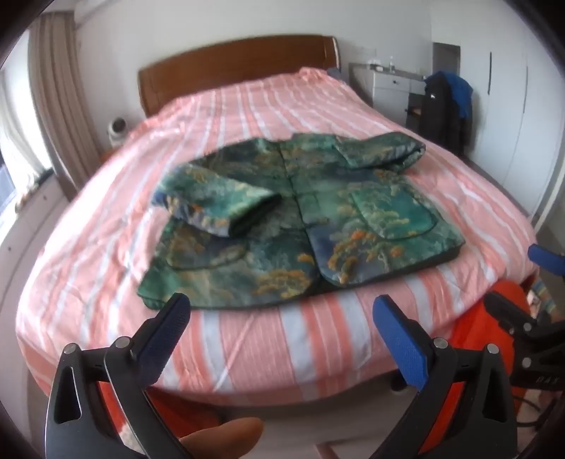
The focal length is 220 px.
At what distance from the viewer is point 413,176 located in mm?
473

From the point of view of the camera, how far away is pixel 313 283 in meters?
0.280

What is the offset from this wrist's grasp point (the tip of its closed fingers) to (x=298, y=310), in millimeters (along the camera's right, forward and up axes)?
(23, 137, -62)

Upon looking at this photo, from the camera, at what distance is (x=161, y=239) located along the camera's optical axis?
0.355 m

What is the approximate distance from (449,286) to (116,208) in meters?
0.864

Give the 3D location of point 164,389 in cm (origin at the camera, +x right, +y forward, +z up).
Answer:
(-17.3, 22.7, -22.8)

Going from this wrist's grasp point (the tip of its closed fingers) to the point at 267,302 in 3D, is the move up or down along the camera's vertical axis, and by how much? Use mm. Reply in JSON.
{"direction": "down", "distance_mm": 49}

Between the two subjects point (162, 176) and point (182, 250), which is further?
point (162, 176)

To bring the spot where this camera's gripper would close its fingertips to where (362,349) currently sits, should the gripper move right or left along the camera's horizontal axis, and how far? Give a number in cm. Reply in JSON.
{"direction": "right", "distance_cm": 10.6}

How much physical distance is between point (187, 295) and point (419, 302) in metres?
0.329

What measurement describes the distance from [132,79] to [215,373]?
279.8 centimetres

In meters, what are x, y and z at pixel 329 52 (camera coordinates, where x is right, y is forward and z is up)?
(0.487, 1.548, 1.833)

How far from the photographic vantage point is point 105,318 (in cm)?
26.4

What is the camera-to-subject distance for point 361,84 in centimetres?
169.9

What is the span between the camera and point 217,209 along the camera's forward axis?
38.1 centimetres

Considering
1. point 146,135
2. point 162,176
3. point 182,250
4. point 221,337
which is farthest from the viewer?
point 146,135

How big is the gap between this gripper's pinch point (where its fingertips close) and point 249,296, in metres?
0.153

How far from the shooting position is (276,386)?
0.237 m

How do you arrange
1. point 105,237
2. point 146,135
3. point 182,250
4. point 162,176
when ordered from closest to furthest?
point 182,250
point 105,237
point 162,176
point 146,135

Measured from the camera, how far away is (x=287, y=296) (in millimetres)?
269

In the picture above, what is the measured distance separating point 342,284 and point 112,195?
82.5cm

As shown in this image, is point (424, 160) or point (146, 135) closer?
point (424, 160)

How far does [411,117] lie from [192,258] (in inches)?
93.90

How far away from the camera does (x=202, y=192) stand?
437 mm

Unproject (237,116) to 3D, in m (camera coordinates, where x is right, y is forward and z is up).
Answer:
(-0.262, 1.163, 0.724)

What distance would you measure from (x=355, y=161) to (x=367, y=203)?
5.63 inches

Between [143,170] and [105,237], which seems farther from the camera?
[143,170]
